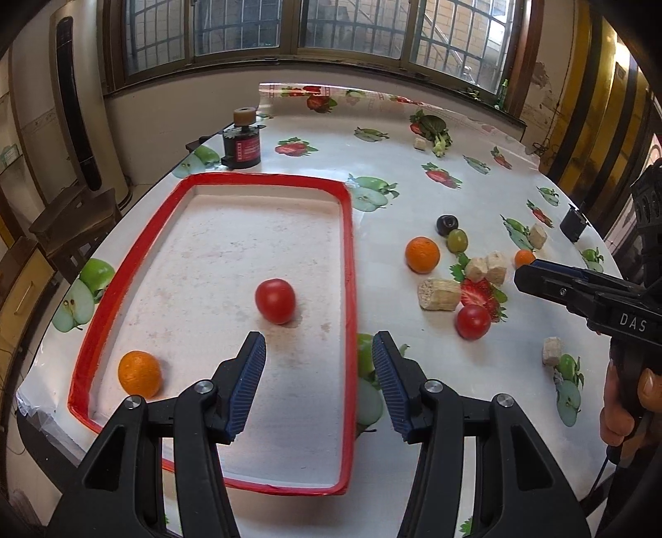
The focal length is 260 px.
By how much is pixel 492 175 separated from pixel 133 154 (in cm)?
215.9

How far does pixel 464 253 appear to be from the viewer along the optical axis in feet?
0.891

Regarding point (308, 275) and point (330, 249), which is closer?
point (308, 275)

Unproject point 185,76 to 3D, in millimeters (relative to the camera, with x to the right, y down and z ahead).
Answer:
(-783, -1152, 1020)

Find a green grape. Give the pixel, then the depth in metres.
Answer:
(456, 241), 0.256 metres

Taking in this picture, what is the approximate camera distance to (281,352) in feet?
0.592

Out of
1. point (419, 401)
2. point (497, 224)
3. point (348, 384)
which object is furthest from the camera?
point (497, 224)

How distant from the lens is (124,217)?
0.764ft

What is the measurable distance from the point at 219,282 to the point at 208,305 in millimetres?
25

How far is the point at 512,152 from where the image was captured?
54.8 cm

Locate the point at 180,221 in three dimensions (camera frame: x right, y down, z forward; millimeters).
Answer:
(-162, -59, 265)

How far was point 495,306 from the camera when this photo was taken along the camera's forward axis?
0.223 m

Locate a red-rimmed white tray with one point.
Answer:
(350,265)

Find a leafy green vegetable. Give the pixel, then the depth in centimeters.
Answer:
(439, 133), 50.0 centimeters

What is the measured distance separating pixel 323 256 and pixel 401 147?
1.207ft

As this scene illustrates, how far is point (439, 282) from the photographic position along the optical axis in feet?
0.676

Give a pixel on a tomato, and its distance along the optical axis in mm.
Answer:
(275,301), 181 mm

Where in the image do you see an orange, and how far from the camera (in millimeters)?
(140, 373), 128 millimeters

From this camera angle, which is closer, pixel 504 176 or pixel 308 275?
pixel 308 275

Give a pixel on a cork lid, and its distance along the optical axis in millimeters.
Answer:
(244, 117), 302 millimeters

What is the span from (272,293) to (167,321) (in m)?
0.097

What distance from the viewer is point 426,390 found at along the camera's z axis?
0.239 ft

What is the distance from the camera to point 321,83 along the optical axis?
3.481 feet
